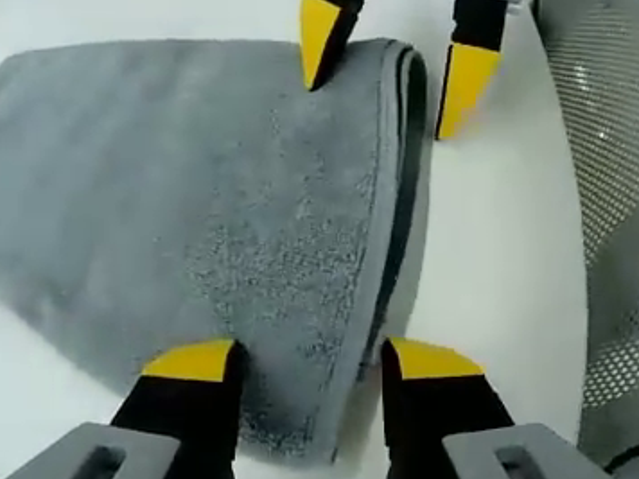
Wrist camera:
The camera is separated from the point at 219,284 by 139 millimetres.
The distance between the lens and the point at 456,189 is 157 millimetres.
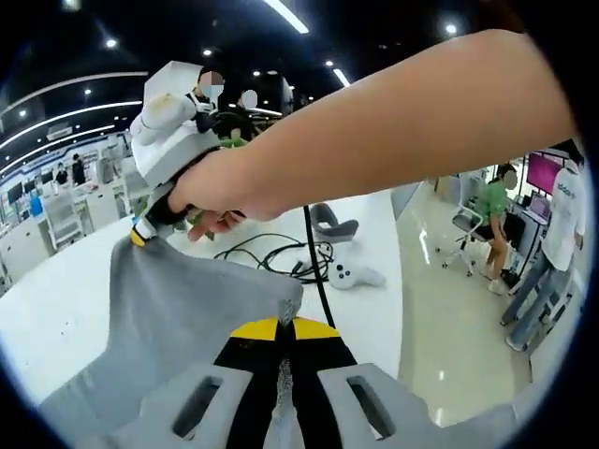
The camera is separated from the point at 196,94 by 1116 millimetres.
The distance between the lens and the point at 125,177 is 1771 millimetres.
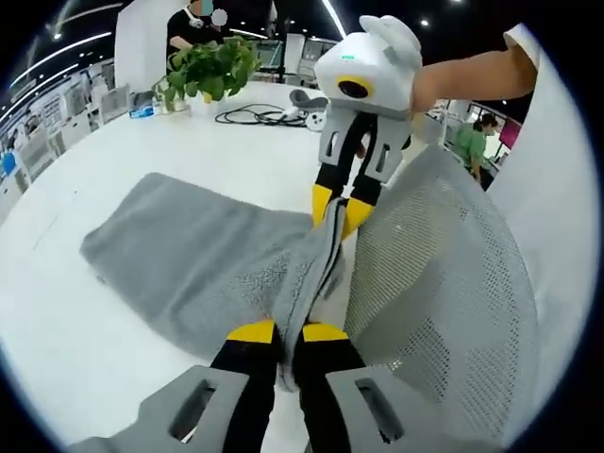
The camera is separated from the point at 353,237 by 282 millimetres.
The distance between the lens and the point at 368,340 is 170 millimetres.
